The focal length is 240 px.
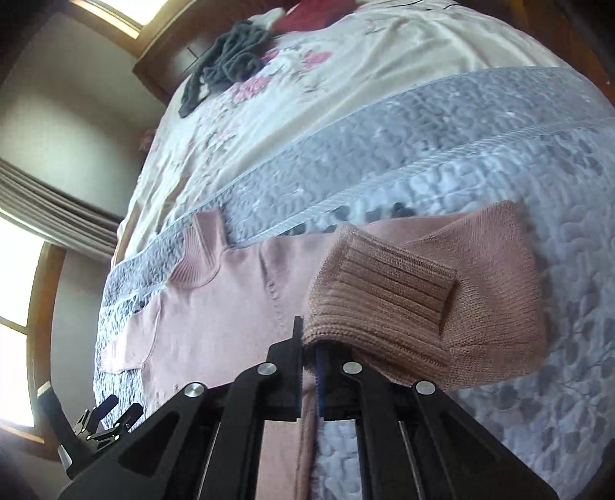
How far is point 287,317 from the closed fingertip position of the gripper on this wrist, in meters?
0.129

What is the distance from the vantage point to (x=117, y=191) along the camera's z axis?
3.985ft

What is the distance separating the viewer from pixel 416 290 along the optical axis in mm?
137

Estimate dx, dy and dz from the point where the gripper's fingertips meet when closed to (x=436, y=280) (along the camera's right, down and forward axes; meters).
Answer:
(0.083, -0.024, 0.008)

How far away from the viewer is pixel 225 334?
0.312 metres

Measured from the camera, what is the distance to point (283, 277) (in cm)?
28.0

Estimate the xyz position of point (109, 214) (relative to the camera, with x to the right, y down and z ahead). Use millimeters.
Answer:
(-1316, -317, 1129)

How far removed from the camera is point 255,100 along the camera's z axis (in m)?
0.538

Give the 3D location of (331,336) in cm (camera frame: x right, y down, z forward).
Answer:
(1.1, 3.3, 10.1)

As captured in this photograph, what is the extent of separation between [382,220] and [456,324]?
0.118m

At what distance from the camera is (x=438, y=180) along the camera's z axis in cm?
19.3

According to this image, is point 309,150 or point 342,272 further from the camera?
point 309,150

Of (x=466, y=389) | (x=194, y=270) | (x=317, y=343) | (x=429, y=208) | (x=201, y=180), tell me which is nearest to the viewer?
(x=317, y=343)

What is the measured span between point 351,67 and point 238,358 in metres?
0.555

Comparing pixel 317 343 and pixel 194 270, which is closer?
pixel 317 343

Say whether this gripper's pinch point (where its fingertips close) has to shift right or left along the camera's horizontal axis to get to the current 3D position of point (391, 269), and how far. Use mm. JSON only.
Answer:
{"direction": "right", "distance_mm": 51}

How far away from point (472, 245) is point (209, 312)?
1.196 feet

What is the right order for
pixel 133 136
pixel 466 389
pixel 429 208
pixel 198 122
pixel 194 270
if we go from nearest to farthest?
pixel 466 389 < pixel 429 208 < pixel 194 270 < pixel 198 122 < pixel 133 136

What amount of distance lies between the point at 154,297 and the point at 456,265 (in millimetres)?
579

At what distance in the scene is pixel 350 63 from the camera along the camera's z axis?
36.1cm

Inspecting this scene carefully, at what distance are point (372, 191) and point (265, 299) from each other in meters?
0.177

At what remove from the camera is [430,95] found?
0.227m

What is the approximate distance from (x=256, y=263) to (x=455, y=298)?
241 millimetres

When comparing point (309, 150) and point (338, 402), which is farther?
point (309, 150)

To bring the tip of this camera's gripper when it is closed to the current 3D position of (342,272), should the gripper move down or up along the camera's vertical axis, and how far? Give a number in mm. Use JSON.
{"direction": "up", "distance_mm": 30}

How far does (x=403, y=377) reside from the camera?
11.2cm

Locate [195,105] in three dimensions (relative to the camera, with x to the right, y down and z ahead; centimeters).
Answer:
(-53.0, -73.6, 83.6)
